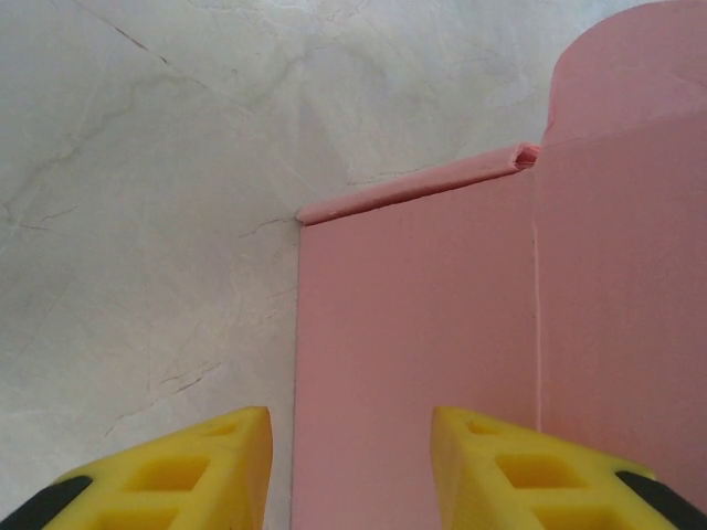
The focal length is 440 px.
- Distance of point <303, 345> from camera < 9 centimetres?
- No.
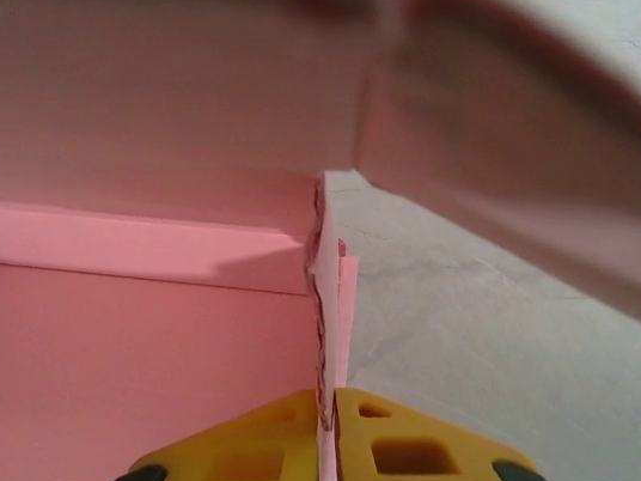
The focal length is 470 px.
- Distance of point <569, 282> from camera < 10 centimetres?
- No.
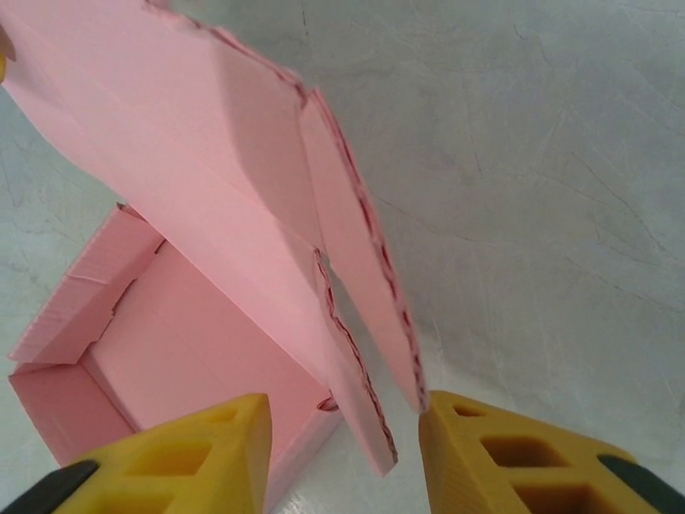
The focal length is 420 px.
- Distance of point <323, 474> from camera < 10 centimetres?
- No.
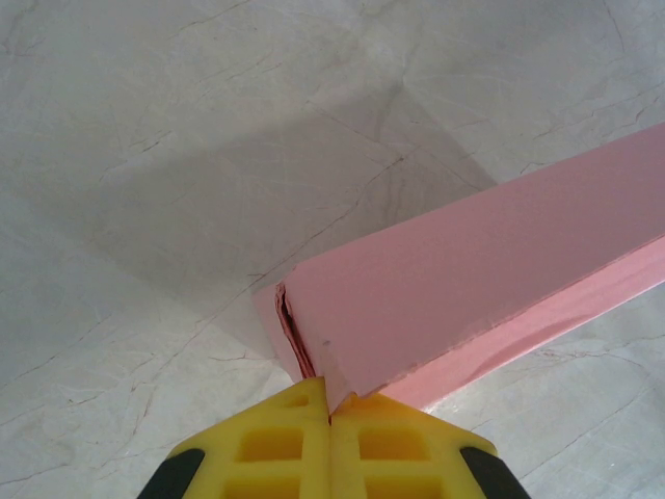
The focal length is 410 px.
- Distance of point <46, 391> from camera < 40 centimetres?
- Yes.
